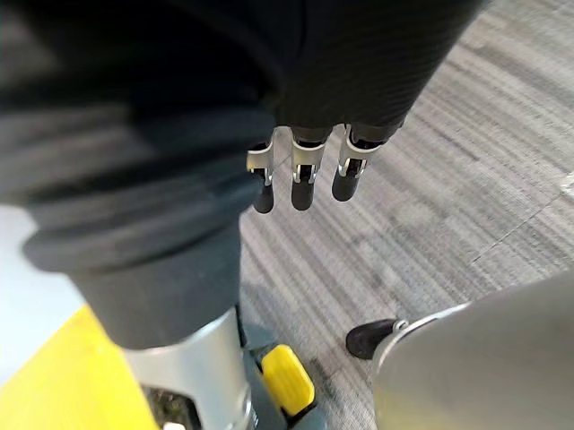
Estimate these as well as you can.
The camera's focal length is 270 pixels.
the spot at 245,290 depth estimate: 25.4 in
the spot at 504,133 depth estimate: 21.2 in
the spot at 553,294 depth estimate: 2.5 in
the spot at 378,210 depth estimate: 23.1 in
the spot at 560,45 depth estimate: 21.2 in
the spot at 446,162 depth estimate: 22.2 in
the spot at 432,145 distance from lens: 22.9 in
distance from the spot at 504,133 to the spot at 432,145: 5.1 in
